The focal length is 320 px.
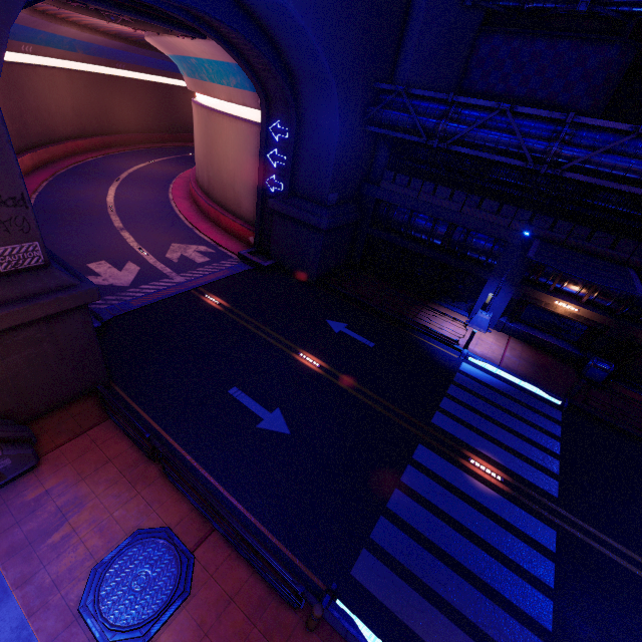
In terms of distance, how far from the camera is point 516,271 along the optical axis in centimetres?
1730

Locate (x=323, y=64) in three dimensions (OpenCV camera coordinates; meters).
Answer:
(0.11, -10.90, 13.66)

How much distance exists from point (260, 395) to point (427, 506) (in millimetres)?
6714

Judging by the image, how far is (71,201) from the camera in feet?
81.3

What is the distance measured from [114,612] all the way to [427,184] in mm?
20821

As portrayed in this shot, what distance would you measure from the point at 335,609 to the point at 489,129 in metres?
18.6

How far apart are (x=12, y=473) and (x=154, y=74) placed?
55.2 m

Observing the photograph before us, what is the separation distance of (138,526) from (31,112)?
1544 inches

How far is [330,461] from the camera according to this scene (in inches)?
413

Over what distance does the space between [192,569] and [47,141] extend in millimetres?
41722

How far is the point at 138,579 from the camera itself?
706cm

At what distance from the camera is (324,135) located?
1670cm

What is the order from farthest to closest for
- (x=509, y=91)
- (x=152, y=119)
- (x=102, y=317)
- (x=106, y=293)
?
(x=152, y=119)
(x=509, y=91)
(x=106, y=293)
(x=102, y=317)

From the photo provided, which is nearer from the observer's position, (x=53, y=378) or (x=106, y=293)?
(x=53, y=378)

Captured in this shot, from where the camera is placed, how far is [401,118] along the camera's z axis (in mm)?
16500

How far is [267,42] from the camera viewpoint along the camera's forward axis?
1366cm

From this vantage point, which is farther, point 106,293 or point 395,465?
point 106,293

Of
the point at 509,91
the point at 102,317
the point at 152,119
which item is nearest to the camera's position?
the point at 102,317

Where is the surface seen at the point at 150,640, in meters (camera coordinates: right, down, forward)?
(-3.40, 6.39, 6.42)

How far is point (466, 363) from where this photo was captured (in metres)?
16.2

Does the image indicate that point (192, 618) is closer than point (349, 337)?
Yes

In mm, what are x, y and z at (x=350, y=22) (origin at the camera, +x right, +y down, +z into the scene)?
(1247, -12580, 13531)

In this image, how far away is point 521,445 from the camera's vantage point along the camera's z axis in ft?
40.8
